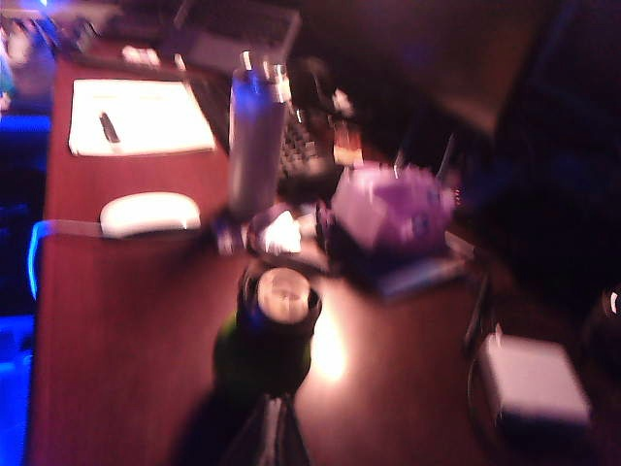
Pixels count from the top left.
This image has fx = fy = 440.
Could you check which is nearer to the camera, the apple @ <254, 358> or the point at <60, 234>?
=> The apple @ <254, 358> is closer to the camera.
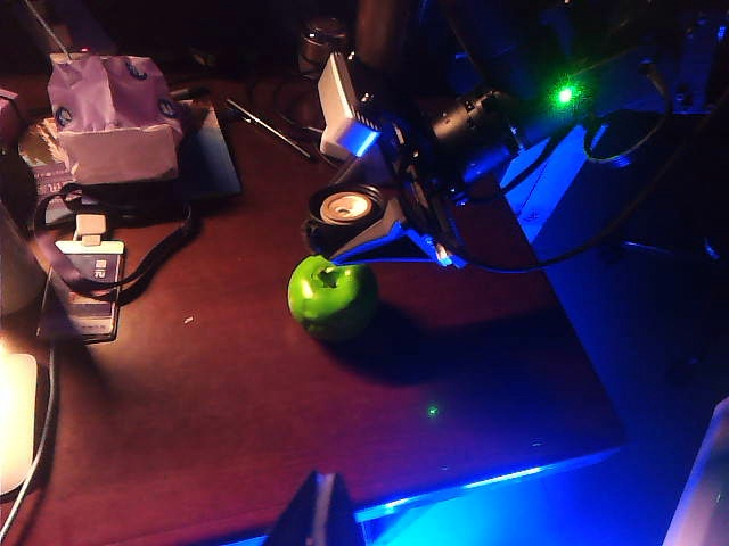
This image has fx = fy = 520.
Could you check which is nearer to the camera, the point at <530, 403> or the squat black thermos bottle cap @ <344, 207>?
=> The squat black thermos bottle cap @ <344, 207> is closer to the camera.
